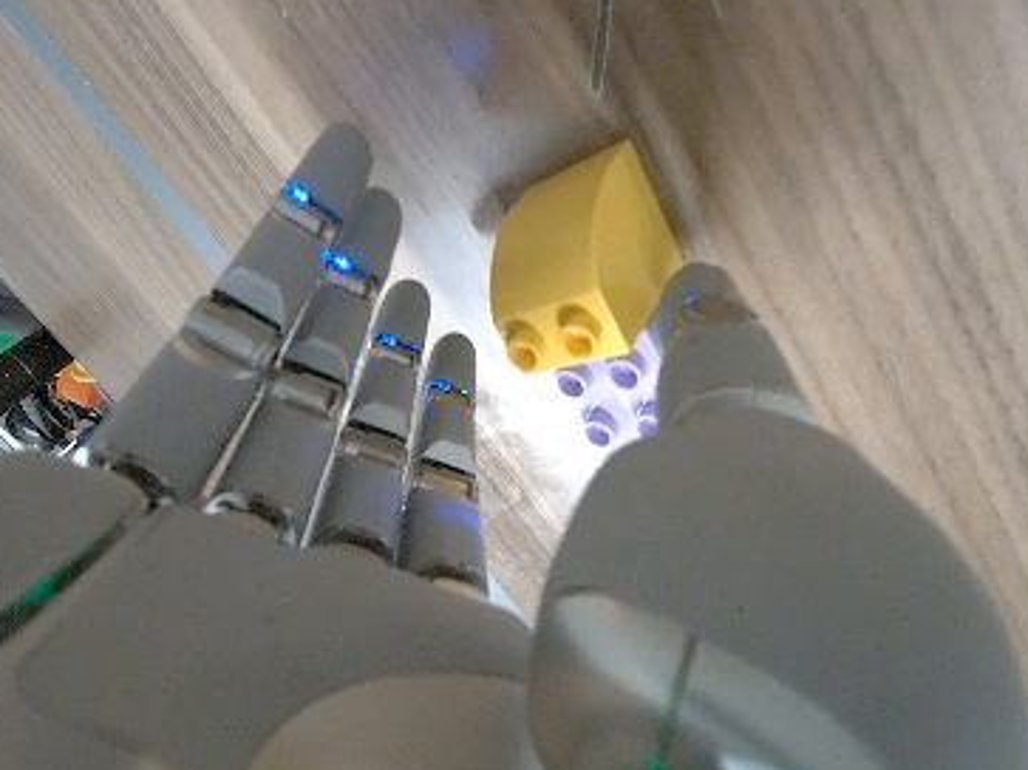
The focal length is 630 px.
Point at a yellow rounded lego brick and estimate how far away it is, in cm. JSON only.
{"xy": [596, 250], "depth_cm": 12.7}
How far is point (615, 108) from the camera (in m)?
0.145
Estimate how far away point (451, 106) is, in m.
0.167
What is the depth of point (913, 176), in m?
0.123
